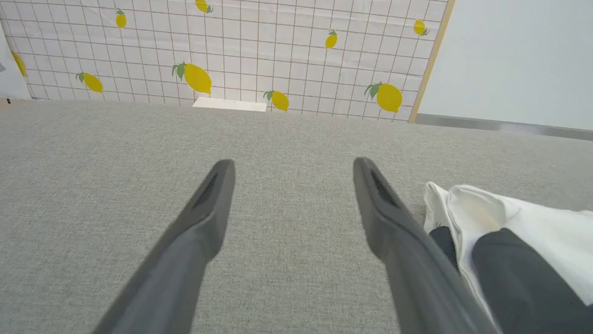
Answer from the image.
(1) How far does the camera sit from the spot at (325, 287) in mm?
Solution: 212
(2) So which is further, the spot at (394, 256) or the spot at (454, 70)?
Solution: spot at (454, 70)
(3) the spot at (355, 326) vs the spot at (102, 177), which is further away
Solution: spot at (102, 177)
